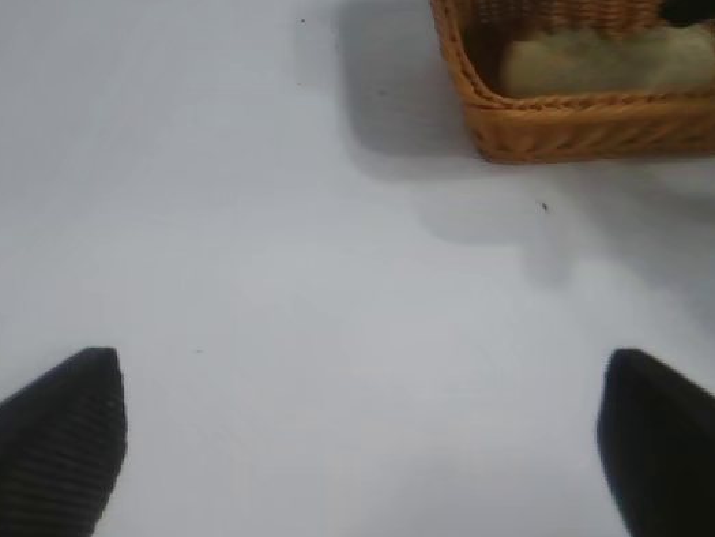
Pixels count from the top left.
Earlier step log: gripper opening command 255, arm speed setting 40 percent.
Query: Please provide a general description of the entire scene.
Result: A brown wicker basket holding a pale, indistinct object stands at the upper right of a mostly empty white surface. Soft shadows and a few small dark specks are visible on the surface. Two dark gripper fingers intrude at the lower left and lower right edges.
Query: How far is it from the point seen at (606, 60) over to the spot at (337, 136)? Answer in mm. A rough figure will do.
Result: Straight line: 190 mm.
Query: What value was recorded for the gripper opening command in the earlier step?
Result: 255
Query: Compared with the spot at (446, 312), is the spot at (334, 176) farther from the camera?
Result: yes
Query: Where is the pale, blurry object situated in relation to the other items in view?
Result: Inside the brown wicker basket.
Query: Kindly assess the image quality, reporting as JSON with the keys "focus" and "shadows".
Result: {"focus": "somewhat blurry", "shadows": "soft"}
Query: Pick the farther one: the basket seen at (579, 128) or the spot at (578, 14).
Result: The more distant is the spot at (578, 14).
